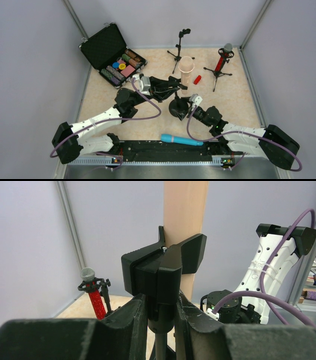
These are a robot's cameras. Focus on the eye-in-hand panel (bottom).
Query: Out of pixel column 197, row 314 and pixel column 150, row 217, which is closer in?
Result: Pixel column 197, row 314
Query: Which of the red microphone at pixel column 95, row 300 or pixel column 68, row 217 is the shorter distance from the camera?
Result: The red microphone at pixel column 95, row 300
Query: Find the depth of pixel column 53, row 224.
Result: 70.4 centimeters
